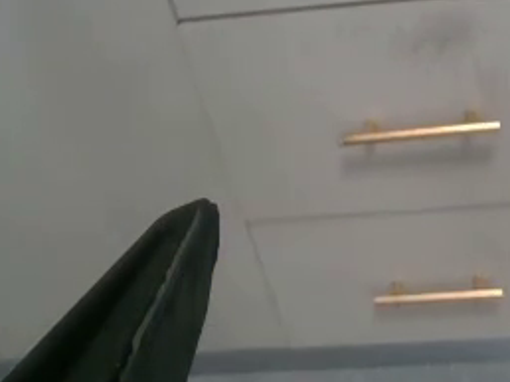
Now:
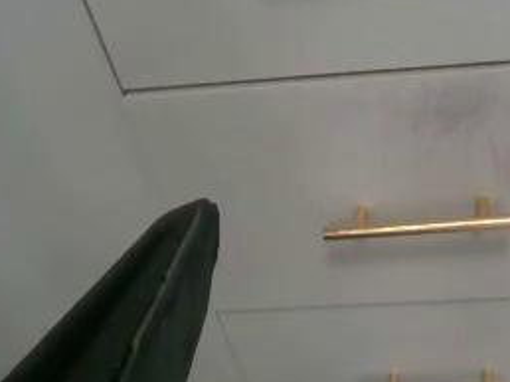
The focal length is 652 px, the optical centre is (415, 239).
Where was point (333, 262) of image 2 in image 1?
[345, 172]
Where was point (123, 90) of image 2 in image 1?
[178, 19]
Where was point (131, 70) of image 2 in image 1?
[186, 2]
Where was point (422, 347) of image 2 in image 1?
[421, 254]
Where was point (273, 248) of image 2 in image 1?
[296, 160]
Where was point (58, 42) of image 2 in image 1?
out of view
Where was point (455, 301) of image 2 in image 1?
[449, 209]
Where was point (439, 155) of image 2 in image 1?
[434, 73]
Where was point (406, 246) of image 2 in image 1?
[407, 157]
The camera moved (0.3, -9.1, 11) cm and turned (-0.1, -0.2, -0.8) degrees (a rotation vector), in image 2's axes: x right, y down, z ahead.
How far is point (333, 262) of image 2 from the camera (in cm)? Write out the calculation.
Same point in image 1: (345, 172)
Lens distortion: small
Corrected for the turn = (345, 172) rotated by (0.1, 0.2, 0.8) degrees = (348, 170)
Parallax in y = 170 - 262 = -92 px
Pixels from centre = 170 - 239 = -69 px
Depth = (focal length * move down - pixels from centre * move ahead) / parallax = (652 * (-9.1) - (-69) * 11) / (-92) = (-5933.2 - (-759)) / (-92) = -5174.2 / (-92) = 56.2 cm
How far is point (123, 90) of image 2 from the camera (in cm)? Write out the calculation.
Same point in image 1: (178, 19)
Lens distortion: small
Corrected for the turn = (178, 19) rotated by (0.1, 0.2, 0.8) degrees = (184, 15)
Parallax in y = 15 - 90 = -75 px
Pixels from centre = 15 - 239 = -224 px
Depth = (focal length * move down - pixels from centre * move ahead) / parallax = (652 * (-9.1) - (-224) * 11) / (-75) = (-5933.2 - (-2464)) / (-75) = -3469.2 / (-75) = 46.3 cm
